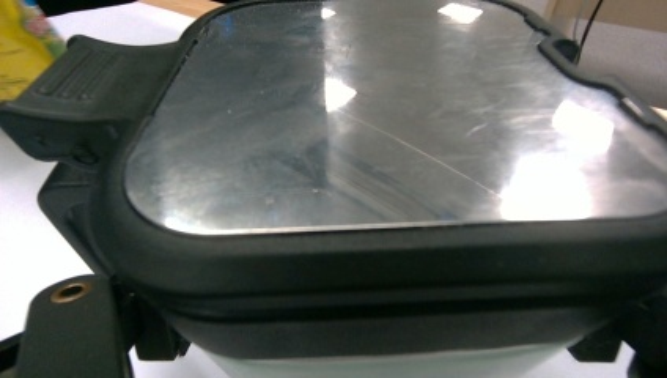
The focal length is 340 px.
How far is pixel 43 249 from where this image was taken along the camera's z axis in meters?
0.177

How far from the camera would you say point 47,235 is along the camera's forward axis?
18.4cm

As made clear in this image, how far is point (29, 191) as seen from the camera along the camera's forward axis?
21.0 cm

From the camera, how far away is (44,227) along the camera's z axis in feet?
0.617

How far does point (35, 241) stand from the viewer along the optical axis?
182mm

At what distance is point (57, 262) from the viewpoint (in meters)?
0.171

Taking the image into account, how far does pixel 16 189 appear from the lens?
21.2cm

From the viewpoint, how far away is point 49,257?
0.174 meters

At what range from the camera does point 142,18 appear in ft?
1.413
